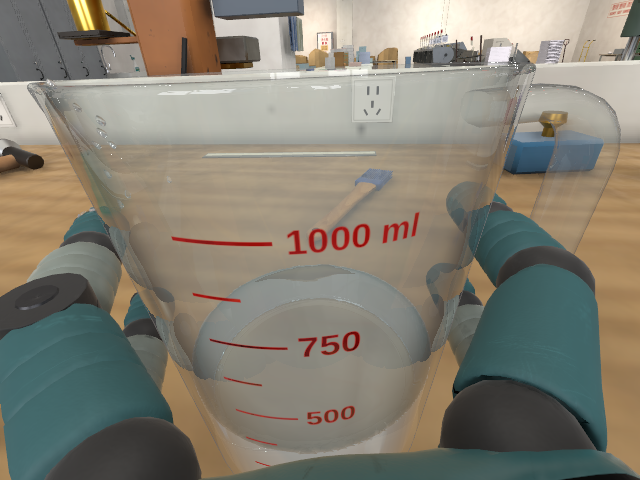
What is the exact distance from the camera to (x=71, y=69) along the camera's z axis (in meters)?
3.660

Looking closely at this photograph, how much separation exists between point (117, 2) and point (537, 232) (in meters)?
6.690

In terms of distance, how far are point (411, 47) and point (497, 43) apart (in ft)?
27.068

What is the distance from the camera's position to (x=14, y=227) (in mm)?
357

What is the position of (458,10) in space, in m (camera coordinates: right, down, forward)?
(5.666, -9.389, 12.873)

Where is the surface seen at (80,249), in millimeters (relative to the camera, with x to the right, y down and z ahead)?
(-63, 2, 82)

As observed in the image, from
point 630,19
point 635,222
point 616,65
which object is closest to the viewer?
point 635,222

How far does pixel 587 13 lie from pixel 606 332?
716.65 inches

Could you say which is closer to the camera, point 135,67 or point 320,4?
point 135,67

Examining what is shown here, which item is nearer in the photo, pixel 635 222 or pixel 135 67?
pixel 635 222

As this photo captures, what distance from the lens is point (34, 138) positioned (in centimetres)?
73.9

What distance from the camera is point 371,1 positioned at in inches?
516.49

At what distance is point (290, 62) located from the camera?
334.2 centimetres

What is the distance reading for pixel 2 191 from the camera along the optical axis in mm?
464

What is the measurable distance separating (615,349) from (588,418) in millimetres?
203

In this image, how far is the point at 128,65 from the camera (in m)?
5.112

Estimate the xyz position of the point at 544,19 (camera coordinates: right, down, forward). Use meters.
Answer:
(9.018, -8.858, 12.641)

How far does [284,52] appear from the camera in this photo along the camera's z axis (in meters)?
3.095

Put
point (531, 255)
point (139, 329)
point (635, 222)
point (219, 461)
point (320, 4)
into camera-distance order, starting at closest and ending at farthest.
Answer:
point (531, 255) → point (139, 329) → point (219, 461) → point (635, 222) → point (320, 4)

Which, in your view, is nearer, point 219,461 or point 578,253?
point 219,461

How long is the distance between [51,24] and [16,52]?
1.964 ft

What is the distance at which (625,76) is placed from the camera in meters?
0.526

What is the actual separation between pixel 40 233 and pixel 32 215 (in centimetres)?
6.8
